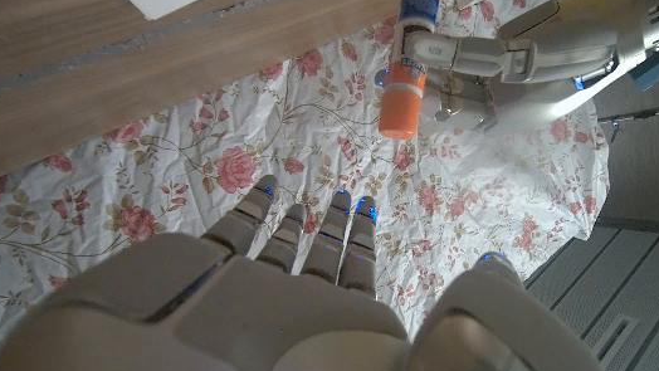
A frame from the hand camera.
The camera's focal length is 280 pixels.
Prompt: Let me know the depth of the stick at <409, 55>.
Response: roughly 186mm

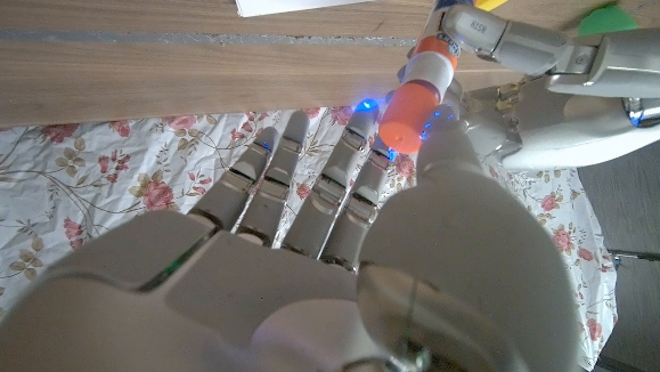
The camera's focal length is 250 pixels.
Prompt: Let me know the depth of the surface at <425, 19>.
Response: roughly 363mm

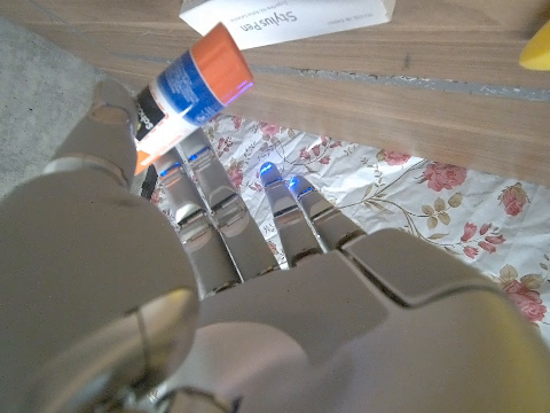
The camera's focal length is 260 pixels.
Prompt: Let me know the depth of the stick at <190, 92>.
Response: roughly 109mm

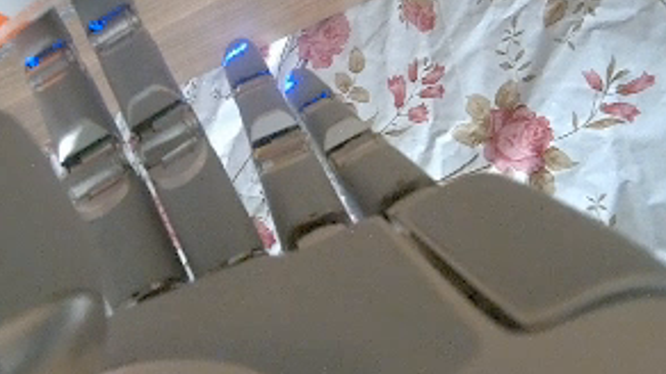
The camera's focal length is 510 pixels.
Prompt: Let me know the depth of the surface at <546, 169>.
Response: roughly 487mm

